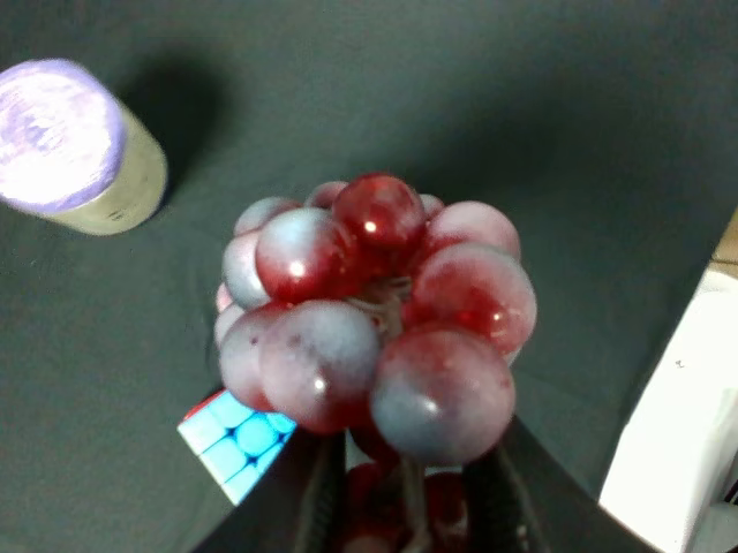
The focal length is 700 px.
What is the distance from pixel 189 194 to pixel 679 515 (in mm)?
423

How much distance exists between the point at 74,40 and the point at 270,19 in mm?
115

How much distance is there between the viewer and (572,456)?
1.429 ft

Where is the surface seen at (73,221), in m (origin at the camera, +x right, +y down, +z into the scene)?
(-0.145, -0.025, 0.347)

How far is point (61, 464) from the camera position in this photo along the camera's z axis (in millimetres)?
403

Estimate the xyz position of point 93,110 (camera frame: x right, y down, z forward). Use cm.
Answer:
(-11.6, -6.9, 30.0)

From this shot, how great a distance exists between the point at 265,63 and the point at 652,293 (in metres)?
0.28

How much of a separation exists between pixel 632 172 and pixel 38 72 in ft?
1.13

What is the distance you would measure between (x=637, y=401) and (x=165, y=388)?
29.0 cm

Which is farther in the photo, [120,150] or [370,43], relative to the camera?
[370,43]

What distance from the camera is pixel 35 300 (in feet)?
1.33

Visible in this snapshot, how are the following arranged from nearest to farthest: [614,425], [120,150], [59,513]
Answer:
[120,150], [59,513], [614,425]

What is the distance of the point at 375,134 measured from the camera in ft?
1.42

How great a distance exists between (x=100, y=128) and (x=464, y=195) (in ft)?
0.73

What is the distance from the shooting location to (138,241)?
0.41 meters

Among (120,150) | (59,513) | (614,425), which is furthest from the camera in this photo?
(614,425)

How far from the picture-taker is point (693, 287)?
45.0cm

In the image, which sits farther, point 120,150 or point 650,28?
point 650,28

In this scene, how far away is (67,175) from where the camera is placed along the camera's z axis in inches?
11.84

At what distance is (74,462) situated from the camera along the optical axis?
0.40 m

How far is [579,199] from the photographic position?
446mm

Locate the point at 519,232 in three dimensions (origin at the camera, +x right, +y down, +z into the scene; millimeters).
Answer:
(95, -25, 441)
